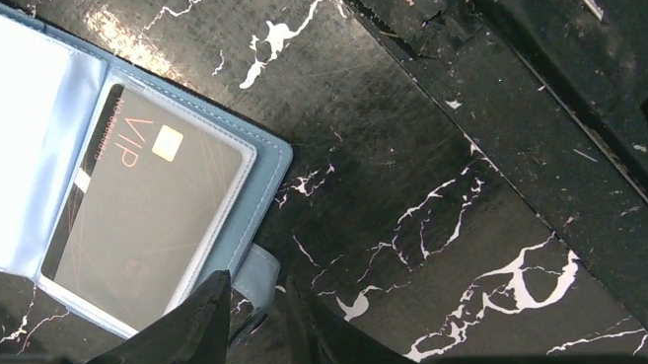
the black VIP card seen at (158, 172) left-right offset from the fingertips: 1.4 in to the left
end effector to the black VIP card axial: 1.4 in
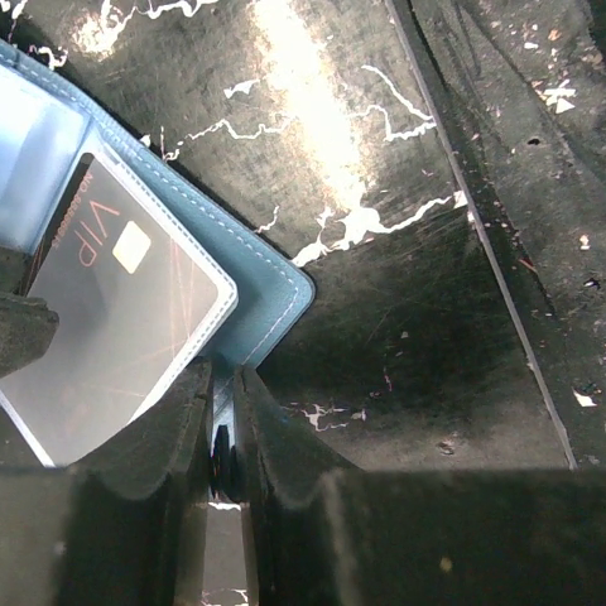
the black VIP card left-right offset from the fingertips: 0.9 in to the left
end effector to the black VIP card axial: 0.5 in
